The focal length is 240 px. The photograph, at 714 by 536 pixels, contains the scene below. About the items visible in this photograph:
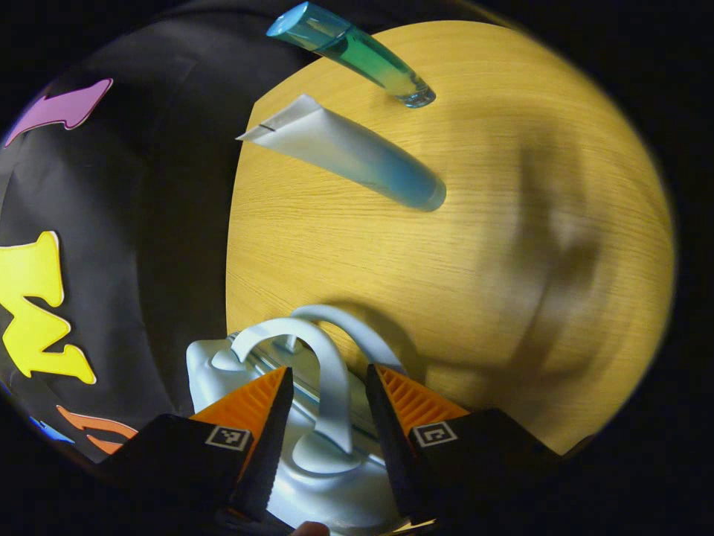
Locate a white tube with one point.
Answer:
(339, 152)

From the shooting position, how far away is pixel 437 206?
164mm

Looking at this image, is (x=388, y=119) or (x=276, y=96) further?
(x=276, y=96)

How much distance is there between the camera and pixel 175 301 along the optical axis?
0.35 meters

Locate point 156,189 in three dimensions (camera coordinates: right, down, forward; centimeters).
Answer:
(-34.8, -16.2, 28.1)

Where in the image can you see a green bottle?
[355, 52]

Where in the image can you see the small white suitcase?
(213,365)

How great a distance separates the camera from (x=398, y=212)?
18.8 centimetres

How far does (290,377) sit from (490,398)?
0.492 feet

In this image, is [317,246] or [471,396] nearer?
[471,396]

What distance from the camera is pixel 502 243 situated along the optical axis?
0.453ft

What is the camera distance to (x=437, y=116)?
15.6 centimetres

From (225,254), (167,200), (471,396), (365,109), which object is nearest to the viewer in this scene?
(471,396)

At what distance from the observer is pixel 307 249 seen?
258 millimetres

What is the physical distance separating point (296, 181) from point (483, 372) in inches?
11.87

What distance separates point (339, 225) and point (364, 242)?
3.7 centimetres

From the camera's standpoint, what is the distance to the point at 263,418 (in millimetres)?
71

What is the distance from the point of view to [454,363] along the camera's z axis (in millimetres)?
157

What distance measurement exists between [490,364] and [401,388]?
85 mm

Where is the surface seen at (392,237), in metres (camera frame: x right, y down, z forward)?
(0.030, -0.028, 0.192)
